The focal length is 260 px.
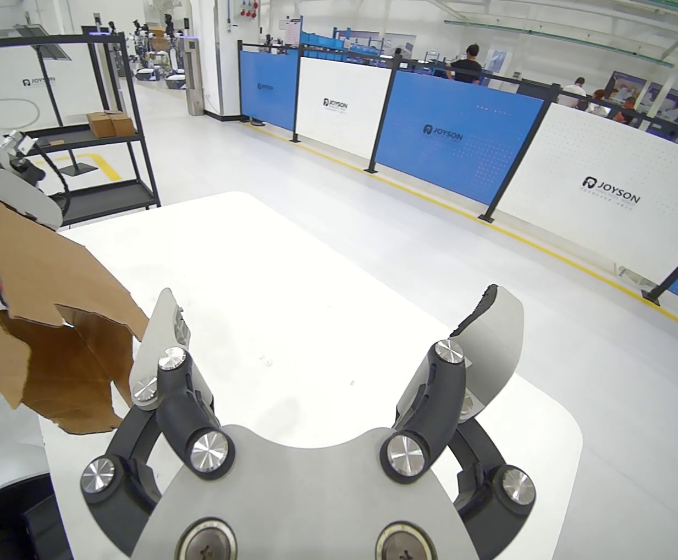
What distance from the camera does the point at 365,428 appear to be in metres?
0.360

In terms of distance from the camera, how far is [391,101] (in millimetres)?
2711

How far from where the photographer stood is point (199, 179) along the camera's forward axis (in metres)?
2.335

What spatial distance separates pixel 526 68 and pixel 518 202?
9.036ft

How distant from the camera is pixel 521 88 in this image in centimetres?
220.6

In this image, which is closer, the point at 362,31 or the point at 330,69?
the point at 330,69

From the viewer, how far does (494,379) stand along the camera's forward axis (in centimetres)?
7.8

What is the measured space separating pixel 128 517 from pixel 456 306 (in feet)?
5.530

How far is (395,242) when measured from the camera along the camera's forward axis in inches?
79.08

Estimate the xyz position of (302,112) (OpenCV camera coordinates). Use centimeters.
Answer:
(-51.1, -222.4, 345.3)

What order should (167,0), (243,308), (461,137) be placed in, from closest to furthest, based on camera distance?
(243,308) → (461,137) → (167,0)

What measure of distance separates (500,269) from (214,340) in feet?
6.765

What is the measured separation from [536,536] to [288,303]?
468 mm

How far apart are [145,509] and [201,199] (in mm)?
859

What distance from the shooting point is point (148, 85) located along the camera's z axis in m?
4.279

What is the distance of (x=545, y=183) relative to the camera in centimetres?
216.7

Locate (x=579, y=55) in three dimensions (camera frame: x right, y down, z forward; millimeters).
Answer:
(3119, -2871, 3162)

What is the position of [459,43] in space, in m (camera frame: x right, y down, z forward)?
(1.821, -3.543, 3.818)

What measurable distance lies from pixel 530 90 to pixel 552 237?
1.267 m

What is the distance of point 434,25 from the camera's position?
387.9 centimetres

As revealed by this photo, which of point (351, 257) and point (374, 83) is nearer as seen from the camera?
point (351, 257)

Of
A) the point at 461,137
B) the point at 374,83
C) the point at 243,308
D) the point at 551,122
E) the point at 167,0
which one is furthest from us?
the point at 167,0

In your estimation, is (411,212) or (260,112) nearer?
(411,212)
